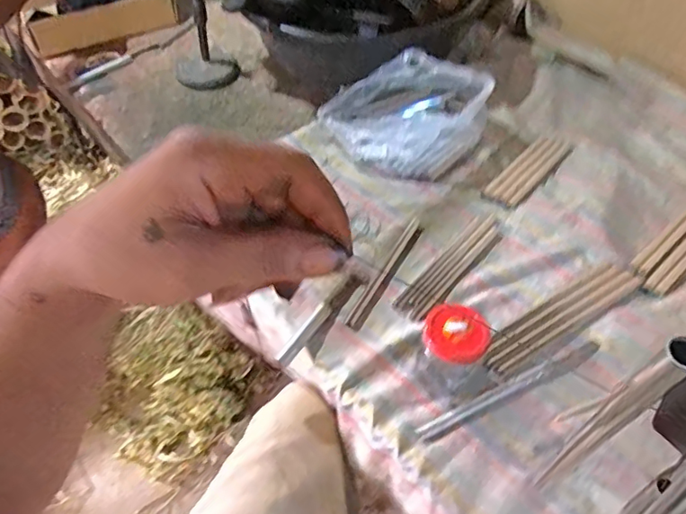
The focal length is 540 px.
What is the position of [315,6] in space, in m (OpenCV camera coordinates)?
(-0.044, -0.389, 0.842)

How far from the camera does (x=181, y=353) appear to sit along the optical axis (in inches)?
44.16

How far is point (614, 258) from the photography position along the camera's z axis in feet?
2.28

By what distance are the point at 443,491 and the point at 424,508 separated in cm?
3.2

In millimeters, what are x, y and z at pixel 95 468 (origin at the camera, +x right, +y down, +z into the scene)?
(-487, 416, 1058)

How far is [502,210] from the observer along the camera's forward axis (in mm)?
762

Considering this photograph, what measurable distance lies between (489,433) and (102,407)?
2.886ft

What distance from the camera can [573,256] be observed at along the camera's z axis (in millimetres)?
703

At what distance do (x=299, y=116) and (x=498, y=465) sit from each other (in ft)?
2.01

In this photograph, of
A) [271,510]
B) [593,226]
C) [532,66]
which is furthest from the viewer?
[532,66]

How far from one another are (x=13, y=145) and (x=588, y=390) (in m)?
1.56

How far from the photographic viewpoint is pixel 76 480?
1045mm

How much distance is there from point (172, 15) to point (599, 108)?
86.0 cm

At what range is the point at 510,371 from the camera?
0.61m

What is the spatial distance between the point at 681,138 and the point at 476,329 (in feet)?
1.77

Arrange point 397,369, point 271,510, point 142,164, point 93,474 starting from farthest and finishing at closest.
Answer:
point 93,474
point 397,369
point 271,510
point 142,164

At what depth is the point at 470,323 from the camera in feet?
1.78

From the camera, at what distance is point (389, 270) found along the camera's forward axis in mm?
699

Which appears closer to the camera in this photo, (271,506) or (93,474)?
(271,506)

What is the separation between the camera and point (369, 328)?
646 millimetres

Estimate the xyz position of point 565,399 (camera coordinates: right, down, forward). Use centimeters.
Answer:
(23.8, 15.3, 58.8)

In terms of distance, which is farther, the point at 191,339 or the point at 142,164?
the point at 191,339
